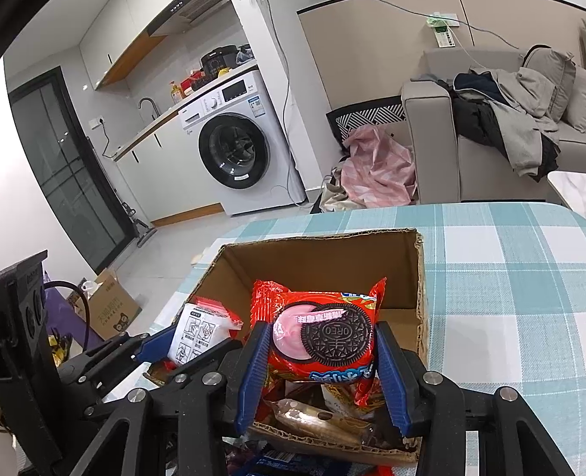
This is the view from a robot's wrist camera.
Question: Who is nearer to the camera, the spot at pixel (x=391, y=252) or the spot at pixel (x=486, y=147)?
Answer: spot at pixel (x=391, y=252)

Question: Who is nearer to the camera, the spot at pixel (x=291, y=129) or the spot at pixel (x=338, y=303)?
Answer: spot at pixel (x=338, y=303)

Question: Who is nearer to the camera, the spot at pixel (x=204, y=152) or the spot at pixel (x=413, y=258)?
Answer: spot at pixel (x=413, y=258)

